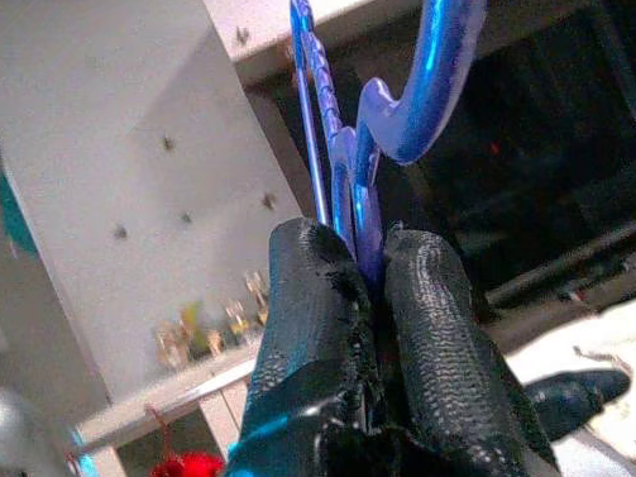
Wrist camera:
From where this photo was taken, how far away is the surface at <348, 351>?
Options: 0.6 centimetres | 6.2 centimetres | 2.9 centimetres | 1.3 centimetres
6.2 centimetres
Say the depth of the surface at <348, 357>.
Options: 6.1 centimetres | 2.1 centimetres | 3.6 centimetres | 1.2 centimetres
6.1 centimetres
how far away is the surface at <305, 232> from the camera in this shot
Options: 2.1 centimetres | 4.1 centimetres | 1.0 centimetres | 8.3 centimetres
8.3 centimetres
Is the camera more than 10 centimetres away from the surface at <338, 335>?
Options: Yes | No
No
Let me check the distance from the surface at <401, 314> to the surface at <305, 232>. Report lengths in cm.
2.1 centimetres
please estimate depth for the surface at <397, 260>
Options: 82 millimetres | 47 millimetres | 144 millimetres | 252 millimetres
82 millimetres
